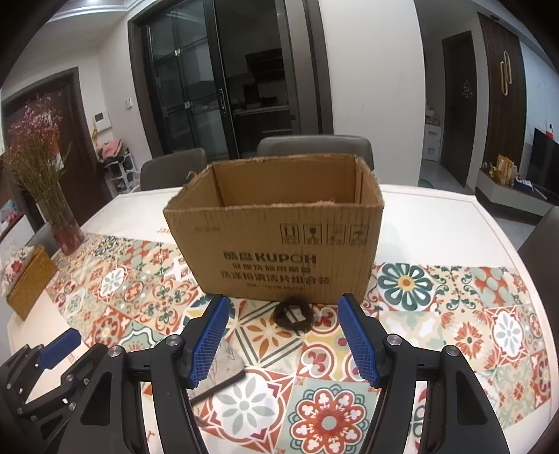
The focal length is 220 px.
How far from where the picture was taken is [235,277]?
10.39 inches

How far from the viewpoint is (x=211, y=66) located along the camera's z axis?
110.4 centimetres

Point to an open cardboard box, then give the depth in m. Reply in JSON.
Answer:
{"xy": [279, 251], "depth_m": 0.219}

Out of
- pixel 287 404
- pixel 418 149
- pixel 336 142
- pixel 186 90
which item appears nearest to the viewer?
pixel 287 404

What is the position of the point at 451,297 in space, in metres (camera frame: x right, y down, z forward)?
(0.251, 0.084, 0.240)

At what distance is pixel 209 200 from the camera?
0.320m

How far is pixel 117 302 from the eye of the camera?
307 mm

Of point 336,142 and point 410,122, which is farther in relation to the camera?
point 410,122

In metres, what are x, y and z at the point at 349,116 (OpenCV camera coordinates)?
(0.404, -0.751, 1.101)

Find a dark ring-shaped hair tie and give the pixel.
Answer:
[292,314]

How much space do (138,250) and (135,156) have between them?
72.76 inches

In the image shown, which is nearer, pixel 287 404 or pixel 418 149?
pixel 287 404

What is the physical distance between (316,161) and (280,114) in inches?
124.90

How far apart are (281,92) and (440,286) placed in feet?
11.996

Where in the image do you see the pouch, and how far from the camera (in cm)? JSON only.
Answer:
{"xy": [226, 366], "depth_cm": 20.9}

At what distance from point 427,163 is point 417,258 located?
10.700 ft

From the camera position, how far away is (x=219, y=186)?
34.4 cm

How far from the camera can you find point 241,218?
19.9 centimetres

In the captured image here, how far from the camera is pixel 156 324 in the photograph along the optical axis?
0.891 ft

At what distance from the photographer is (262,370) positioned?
21.3 centimetres
